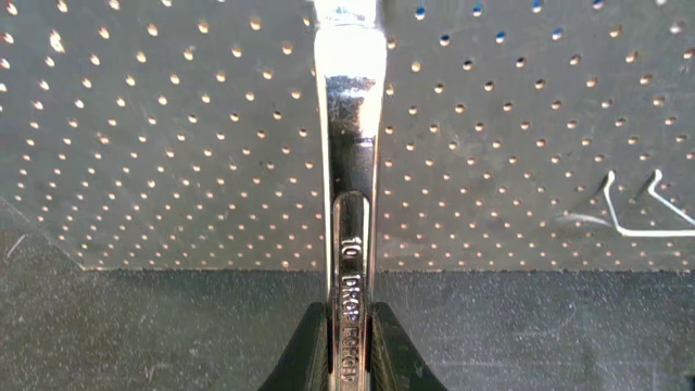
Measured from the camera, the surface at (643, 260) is 29.0cm away.
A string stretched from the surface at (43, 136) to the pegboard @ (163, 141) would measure 8.0cm.
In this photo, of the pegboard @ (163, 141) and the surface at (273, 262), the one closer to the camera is the pegboard @ (163, 141).
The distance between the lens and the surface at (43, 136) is 22.8cm.
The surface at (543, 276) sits 30.7cm from the camera.
